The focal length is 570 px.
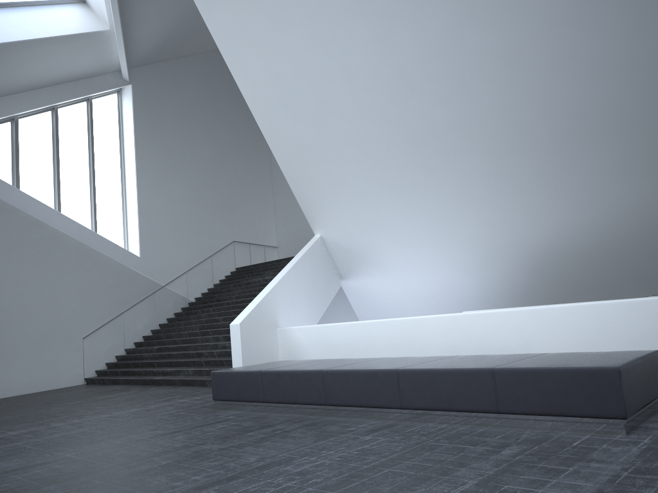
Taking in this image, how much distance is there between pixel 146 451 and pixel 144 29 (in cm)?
1514

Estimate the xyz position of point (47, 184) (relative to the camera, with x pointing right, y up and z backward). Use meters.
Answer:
(-8.08, 1.78, -16.39)

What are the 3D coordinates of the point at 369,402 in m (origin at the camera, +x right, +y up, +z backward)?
(0.46, -1.80, -6.57)

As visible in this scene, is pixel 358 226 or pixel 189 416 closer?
pixel 189 416

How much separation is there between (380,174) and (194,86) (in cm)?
1194

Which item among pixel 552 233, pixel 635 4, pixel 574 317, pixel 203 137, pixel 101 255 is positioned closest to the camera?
pixel 635 4

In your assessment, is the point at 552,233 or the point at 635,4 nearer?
the point at 635,4

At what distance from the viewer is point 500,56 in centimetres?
910

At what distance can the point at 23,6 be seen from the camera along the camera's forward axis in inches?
557

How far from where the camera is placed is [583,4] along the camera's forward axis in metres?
7.79

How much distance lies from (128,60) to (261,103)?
298 inches

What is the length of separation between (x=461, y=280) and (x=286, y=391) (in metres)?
8.63

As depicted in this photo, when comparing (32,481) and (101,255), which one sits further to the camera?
(101,255)

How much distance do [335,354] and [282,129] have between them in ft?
18.3

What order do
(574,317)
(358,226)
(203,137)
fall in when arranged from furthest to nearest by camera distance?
(203,137) → (358,226) → (574,317)

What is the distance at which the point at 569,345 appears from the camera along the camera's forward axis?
875cm

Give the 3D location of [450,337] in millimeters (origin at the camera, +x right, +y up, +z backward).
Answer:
(2169, -1631, -10151)

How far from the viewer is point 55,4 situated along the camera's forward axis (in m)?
15.1

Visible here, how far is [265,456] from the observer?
521cm

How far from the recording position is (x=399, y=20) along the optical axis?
9.55 metres

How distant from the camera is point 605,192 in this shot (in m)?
10.2

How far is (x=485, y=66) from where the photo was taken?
939 cm

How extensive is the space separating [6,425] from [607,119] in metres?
10.5
